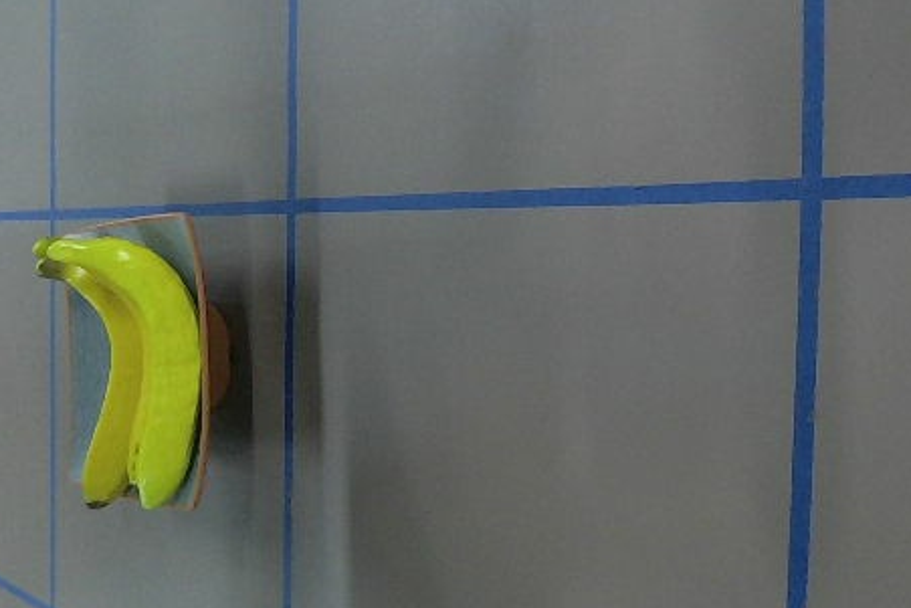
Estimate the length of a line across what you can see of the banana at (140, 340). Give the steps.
Physical size ≈ 17.1 cm
Edge pixels: (99, 236), (189, 461)
Apparent size = √((189 − 99)² + (461 − 236)²) = 242 px
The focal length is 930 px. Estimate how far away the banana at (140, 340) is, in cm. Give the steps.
Depth = focal length × physical size ÷ apparent size = 930 × 17.1 ÷ 242 = 65.7 cm
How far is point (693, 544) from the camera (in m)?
0.462
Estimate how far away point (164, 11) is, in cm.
77.5
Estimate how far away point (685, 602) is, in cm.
46.6
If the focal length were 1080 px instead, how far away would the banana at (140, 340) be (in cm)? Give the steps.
Depth = focal length × physical size ÷ apparent size = 1080 × 17.1 ÷ 242 = 76.3 cm
